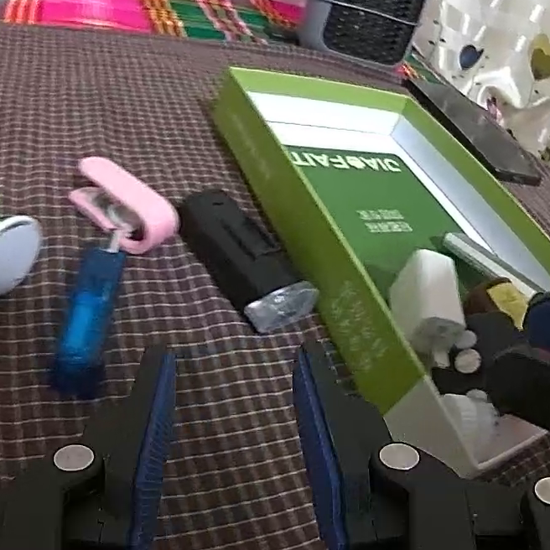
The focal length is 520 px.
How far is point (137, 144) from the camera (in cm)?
27.6
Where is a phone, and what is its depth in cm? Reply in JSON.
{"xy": [461, 115], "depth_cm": 45.4}
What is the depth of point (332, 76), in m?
0.445
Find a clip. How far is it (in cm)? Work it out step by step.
Location: (116, 194)
Endpoints: (103, 230), (140, 181)
Size in the image = sqrt((140 - 103)**2 + (230 - 181)**2) = 61 px
Real size ~ 2.6 cm
Distance from the camera = focal length * real size / size in the image = 520 * 2.6 / 61 = 22.2 cm
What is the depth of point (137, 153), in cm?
27.1
